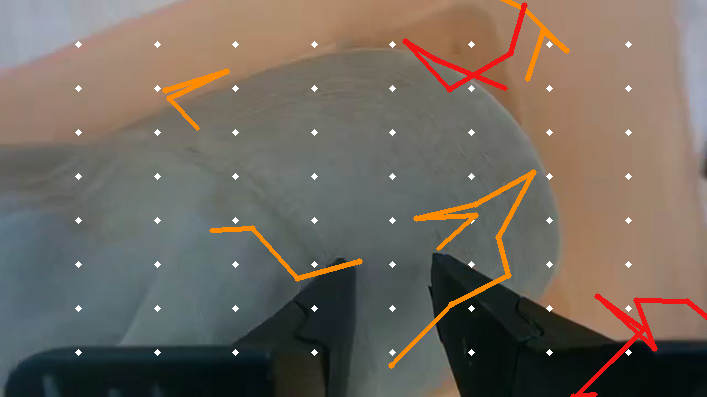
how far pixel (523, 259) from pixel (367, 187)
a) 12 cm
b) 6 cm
b
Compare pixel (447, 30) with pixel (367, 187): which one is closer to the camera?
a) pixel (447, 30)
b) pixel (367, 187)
b
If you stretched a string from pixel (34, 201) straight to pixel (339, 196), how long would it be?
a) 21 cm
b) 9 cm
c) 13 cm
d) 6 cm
b
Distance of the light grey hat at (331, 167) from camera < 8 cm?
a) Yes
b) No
b
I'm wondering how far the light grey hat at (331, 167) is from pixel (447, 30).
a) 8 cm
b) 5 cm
a
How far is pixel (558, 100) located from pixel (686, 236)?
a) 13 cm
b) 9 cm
b
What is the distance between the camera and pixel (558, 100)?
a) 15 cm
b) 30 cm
a
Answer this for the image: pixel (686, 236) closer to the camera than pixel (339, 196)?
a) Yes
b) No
b
